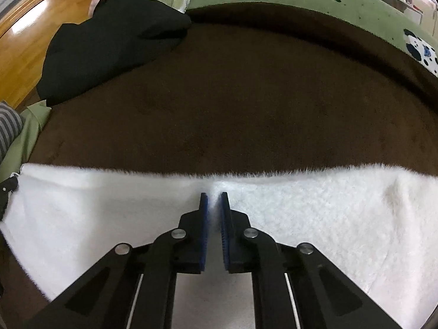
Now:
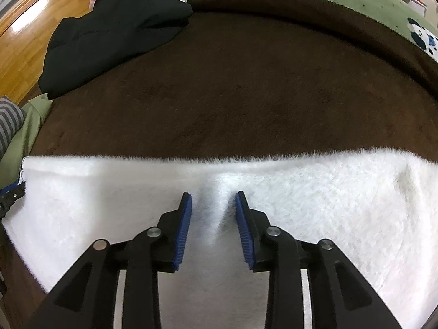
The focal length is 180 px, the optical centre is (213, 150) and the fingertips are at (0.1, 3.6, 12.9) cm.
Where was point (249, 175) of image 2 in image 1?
[243, 183]
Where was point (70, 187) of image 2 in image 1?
[72, 198]
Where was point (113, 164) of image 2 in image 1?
[115, 177]
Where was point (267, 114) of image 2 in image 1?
[263, 128]
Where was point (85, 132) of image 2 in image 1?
[85, 142]
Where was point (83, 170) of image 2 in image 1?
[85, 182]
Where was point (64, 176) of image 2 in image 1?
[66, 187]
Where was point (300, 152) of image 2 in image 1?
[293, 169]
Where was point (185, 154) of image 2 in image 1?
[184, 169]
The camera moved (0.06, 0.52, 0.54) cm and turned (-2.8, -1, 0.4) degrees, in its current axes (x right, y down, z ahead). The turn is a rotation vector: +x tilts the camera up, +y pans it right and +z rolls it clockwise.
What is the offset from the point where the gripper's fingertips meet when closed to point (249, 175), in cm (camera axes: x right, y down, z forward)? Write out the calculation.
Match in image 1: (243, 183)
Lens distortion: small
Without the rotation = (243, 183) rotated by (2.8, 1, -0.4) degrees = (246, 174)
Disparity in x = 246 - 249 = -3 px, too small to triangulate
Estimated depth ≈ 13.8 cm
Right of the camera = (x - centre x) * depth / focal length = (249 - 213) * 13.8 / 180 = 2.8 cm
Down from the camera = (y - centre y) * depth / focal length = (175 - 150) * 13.8 / 180 = 1.9 cm
From the fingertips = (right, down, depth) - fingertips = (2.8, 1.9, 13.8) - (0.1, 3.6, 12.9) = (2.7, -1.7, 0.9) cm
Between the fingers? maybe
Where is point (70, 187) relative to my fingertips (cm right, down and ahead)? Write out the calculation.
Match in image 1: (72, 198)
Lens distortion: too large to triangulate
Estimated depth ≈ 14.0 cm
Right of the camera ≈ -14.8 cm
Down from the camera ≈ 3.8 cm
From the fingertips = (right, down, depth) - fingertips = (-14.8, 3.8, 14.0) - (0.1, 3.6, 12.9) = (-14.9, 0.2, 1.1) cm
Between the fingers? no
